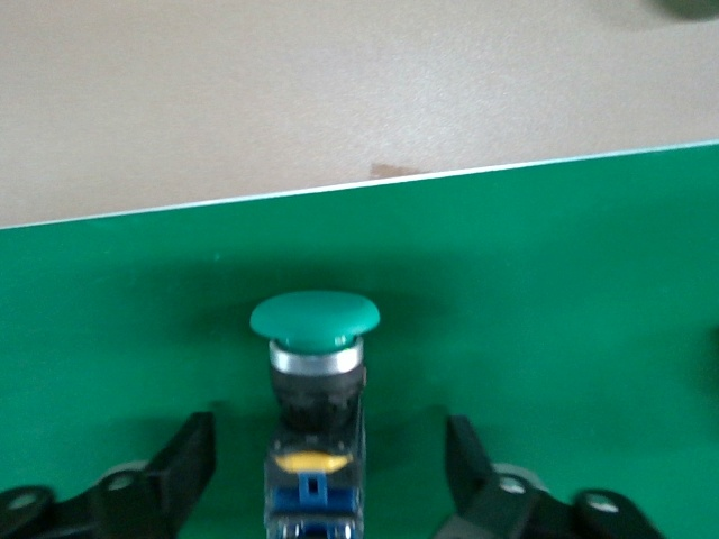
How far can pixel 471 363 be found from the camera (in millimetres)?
151

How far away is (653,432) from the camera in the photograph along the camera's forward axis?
0.504 feet

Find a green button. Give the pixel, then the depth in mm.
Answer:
(316, 326), 129 mm

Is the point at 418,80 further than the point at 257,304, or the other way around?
the point at 418,80

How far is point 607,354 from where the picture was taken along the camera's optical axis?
0.492 feet

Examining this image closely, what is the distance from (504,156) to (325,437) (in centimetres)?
15.4

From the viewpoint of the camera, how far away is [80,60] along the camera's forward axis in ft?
0.677

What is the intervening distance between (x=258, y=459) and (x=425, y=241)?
0.324 ft

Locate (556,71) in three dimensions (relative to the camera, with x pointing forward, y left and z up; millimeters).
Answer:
(203, -91, 94)

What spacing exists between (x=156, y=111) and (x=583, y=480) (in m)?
0.242

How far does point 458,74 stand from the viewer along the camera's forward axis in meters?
0.204

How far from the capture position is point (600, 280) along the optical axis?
0.480 feet

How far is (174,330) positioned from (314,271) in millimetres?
53

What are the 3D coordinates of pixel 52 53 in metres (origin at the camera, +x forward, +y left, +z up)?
(0.206, 0.148, 0.104)

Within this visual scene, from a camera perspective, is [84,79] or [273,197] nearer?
[273,197]

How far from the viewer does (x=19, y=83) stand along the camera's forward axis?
0.208 metres

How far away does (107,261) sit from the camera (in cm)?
14.7
